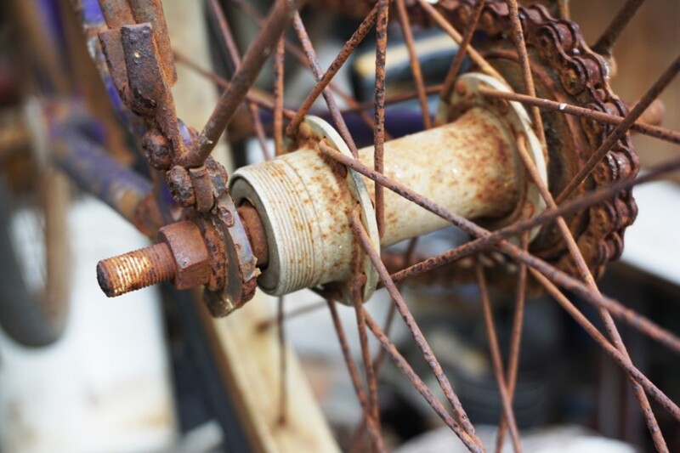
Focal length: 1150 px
the bicycle hub at pixel x=325, y=196 width (real) = 52 mm.
longest side of the hex nut at pixel x=187, y=253 = 18 mm.
width (the rusty metal rod at pixel x=592, y=287) = 2 mm.
